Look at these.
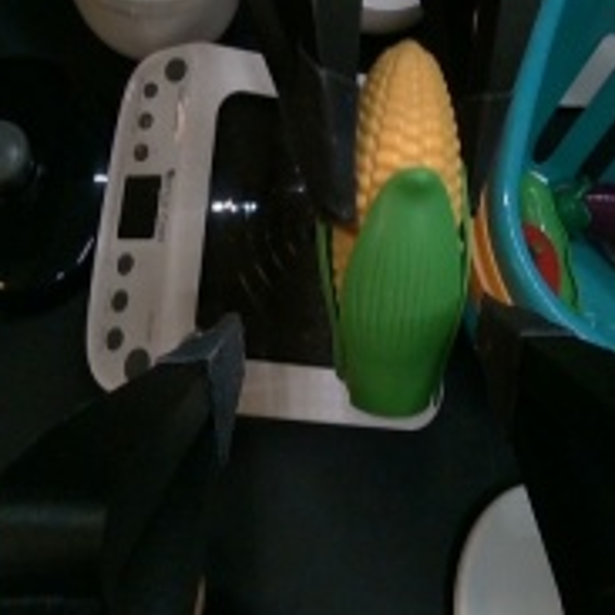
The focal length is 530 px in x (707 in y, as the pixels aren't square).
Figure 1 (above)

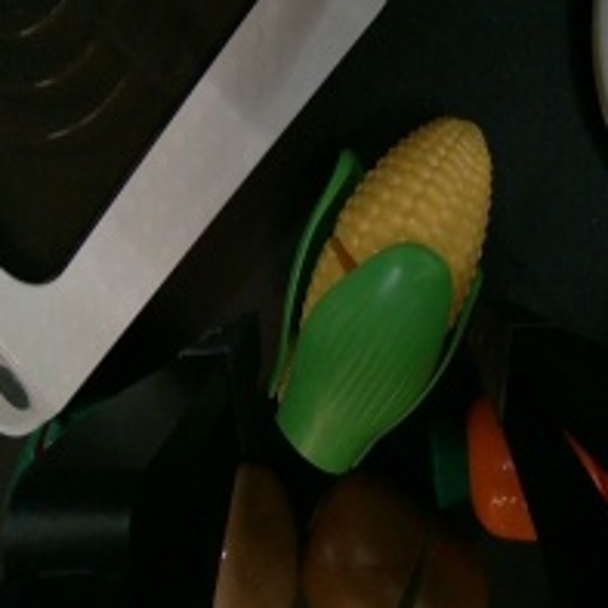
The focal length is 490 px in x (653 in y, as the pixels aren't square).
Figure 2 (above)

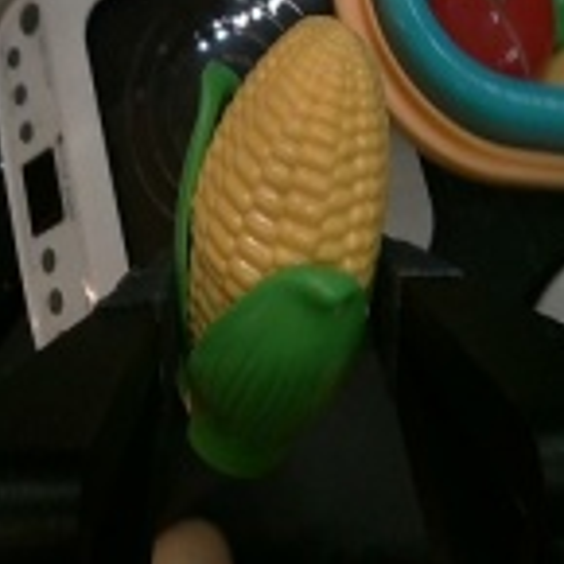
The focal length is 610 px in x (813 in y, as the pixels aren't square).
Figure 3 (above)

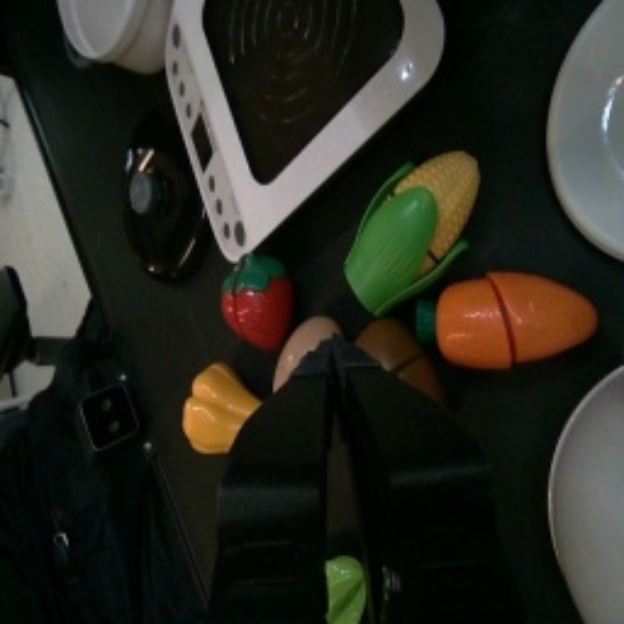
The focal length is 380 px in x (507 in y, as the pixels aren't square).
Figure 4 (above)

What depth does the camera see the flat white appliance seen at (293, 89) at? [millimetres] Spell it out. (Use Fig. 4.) Two hundred thirty-nine millimetres.
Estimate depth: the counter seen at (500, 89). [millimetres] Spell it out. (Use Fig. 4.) Two hundred six millimetres.
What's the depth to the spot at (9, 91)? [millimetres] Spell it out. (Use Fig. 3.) Two hundred ninety-one millimetres.
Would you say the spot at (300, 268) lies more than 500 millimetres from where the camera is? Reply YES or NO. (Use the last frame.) NO.
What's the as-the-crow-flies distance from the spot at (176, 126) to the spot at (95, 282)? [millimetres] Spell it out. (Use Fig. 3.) Sixty-five millimetres.
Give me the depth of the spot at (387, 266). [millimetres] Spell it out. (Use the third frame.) One hundred twenty-five millimetres.
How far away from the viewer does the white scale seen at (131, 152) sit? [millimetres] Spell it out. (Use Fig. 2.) One hundred thirty-three millimetres.
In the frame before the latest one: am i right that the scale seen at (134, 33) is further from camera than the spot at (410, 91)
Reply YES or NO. YES.
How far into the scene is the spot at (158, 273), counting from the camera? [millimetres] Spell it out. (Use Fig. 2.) One hundred forty-one millimetres.
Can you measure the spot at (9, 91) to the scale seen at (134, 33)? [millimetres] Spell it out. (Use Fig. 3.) Sixty-nine millimetres.
